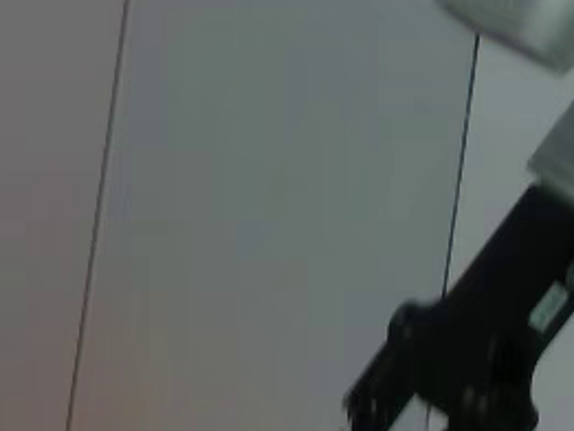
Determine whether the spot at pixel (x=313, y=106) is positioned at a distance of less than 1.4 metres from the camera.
yep

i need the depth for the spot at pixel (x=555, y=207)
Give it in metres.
0.492 metres

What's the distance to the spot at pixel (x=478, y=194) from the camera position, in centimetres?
100.5 centimetres

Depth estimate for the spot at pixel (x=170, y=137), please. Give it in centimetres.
71.4 centimetres

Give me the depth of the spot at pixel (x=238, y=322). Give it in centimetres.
78.9 centimetres

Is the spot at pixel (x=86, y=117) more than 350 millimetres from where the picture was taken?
yep

